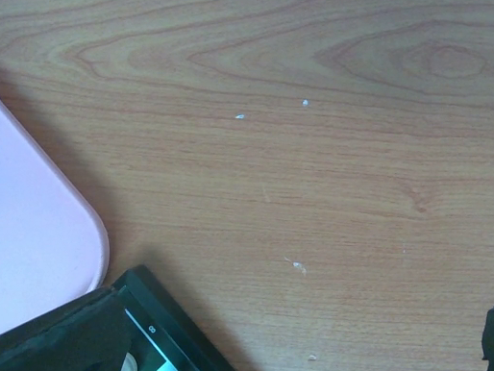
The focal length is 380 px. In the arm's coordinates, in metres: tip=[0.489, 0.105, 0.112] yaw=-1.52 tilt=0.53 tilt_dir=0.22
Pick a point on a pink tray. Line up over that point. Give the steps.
Pink tray: at (51, 241)
Spot straight below the gripper: (327, 263)
Offset right in the picture ≈ -0.152 m
Offset up in the picture ≈ 0.009 m
Picture right, in the arm's axes = (cos(yaw), sin(yaw)) = (cos(-1.52), sin(-1.52)) = (0.051, -0.999)
Picture up, in the arm's axes = (-sin(yaw), cos(yaw)) = (0.999, 0.051)
Move = offset right · picture right + offset up · picture up = -0.152 · (0.051, -0.999) + 0.009 · (0.999, 0.051) = (0.001, 0.152) m
Goal = tip + move = (0.489, 0.105) + (0.001, 0.152) = (0.490, 0.257) m
Distance to move = √(0.001² + 0.152²) = 0.152 m
Lined up to begin with (within 0.02 m)? 0.152 ≥ 0.02, so no
